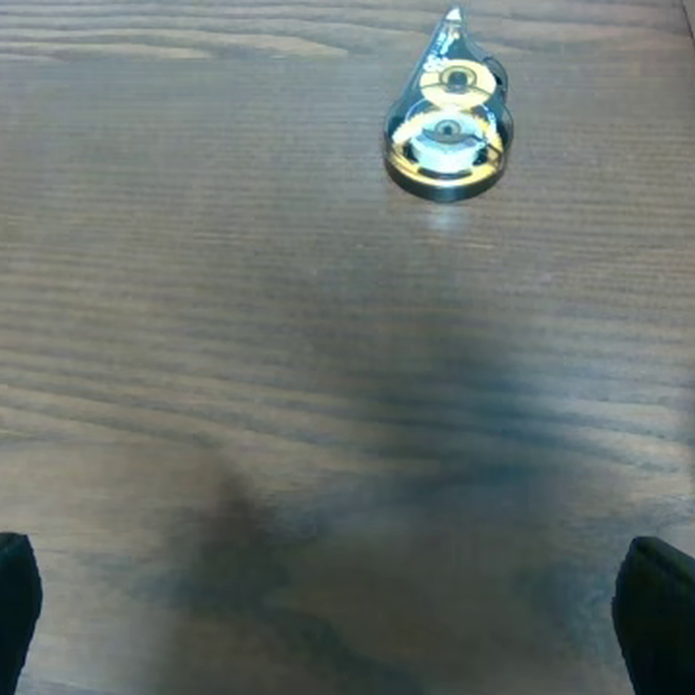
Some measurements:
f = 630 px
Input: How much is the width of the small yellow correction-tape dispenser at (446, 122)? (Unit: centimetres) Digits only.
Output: 4.4
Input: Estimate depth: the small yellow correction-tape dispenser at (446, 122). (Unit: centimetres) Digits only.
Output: 22.7
